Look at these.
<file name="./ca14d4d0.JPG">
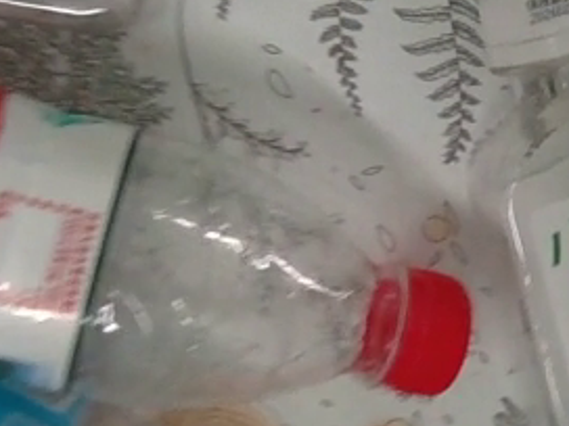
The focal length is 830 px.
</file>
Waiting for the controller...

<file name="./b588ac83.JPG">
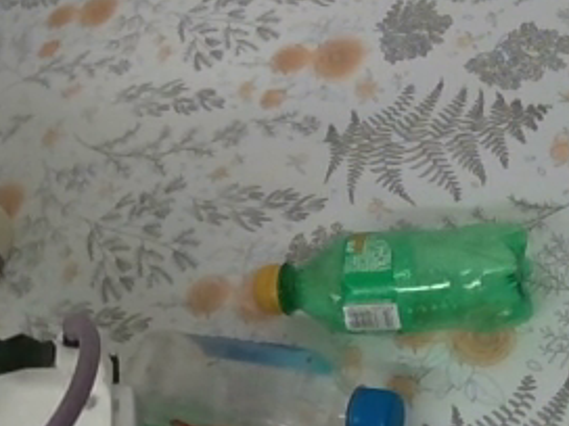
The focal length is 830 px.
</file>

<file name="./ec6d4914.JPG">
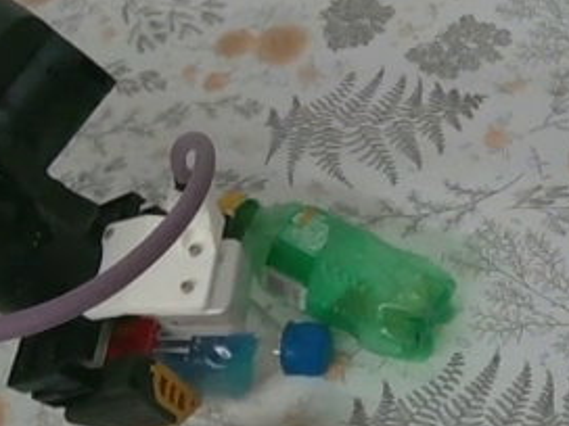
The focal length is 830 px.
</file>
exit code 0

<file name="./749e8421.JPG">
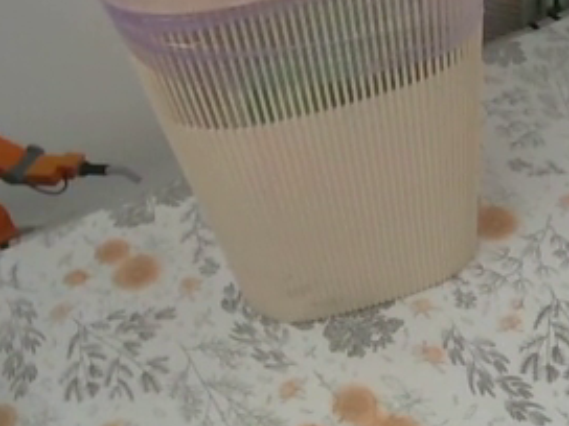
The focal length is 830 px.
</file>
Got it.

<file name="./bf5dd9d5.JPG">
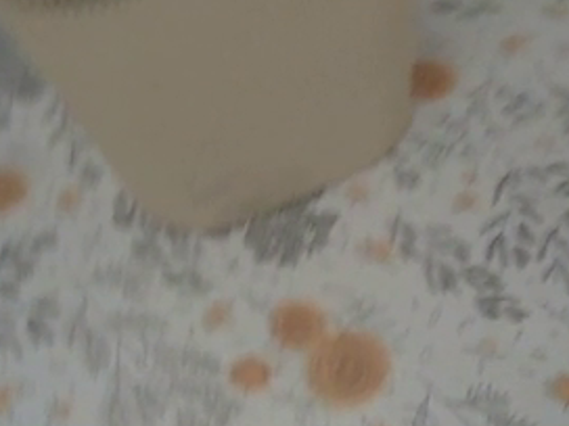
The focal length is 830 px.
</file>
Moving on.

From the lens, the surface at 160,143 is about 45.5 cm away.
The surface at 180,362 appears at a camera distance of 48.4 cm.
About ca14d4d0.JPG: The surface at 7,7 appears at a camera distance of 17.9 cm.
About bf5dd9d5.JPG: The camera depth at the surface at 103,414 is 47.6 cm.
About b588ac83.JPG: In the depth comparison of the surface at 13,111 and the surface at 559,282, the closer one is the surface at 559,282.
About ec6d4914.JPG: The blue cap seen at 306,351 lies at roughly 46.3 cm from the camera.
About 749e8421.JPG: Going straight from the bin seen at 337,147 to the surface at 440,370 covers 18.1 cm.
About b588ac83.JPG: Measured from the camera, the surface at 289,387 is 45.0 cm away.
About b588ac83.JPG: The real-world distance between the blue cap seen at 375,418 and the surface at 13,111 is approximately 46.5 cm.
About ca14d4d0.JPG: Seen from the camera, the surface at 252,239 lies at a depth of 19.9 cm.
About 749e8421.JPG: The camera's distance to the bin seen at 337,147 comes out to 51.9 cm.
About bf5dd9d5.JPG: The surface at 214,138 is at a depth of 46.0 cm.
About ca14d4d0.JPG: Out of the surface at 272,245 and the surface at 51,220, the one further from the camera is the surface at 272,245.
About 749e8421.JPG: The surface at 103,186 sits 87.7 cm from the camera.
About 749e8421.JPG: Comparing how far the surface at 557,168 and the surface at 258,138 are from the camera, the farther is the surface at 557,168.
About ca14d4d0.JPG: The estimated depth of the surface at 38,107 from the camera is 18.0 cm.
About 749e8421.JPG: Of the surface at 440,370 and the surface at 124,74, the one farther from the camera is the surface at 124,74.
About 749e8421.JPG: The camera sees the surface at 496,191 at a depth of 70.3 cm.
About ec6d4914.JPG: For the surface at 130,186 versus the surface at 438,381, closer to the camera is the surface at 438,381.
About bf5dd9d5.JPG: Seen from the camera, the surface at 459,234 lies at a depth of 49.4 cm.
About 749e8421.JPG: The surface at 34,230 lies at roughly 87.4 cm from the camera.
